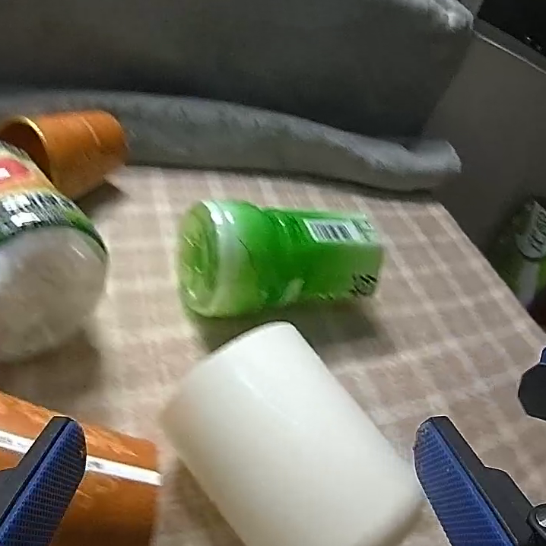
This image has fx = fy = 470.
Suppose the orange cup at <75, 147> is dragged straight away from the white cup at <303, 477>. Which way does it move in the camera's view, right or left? Left.
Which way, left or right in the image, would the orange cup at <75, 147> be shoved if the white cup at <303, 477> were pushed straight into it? Left.
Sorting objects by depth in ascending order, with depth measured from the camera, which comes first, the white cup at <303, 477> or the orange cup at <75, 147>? The white cup.
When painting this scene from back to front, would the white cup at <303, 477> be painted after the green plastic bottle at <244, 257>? Yes.
